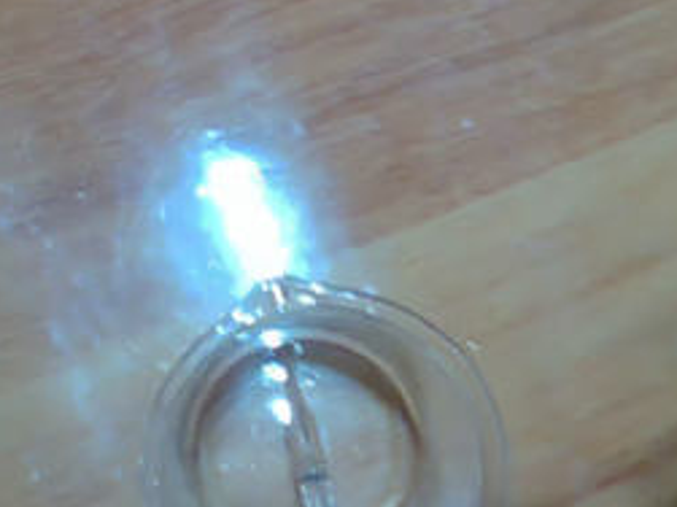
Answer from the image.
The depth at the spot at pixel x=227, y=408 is 12.8 inches.
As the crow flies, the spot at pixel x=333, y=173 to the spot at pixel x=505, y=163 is 1.8 inches.
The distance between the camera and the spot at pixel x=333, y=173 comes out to 13.2 inches.
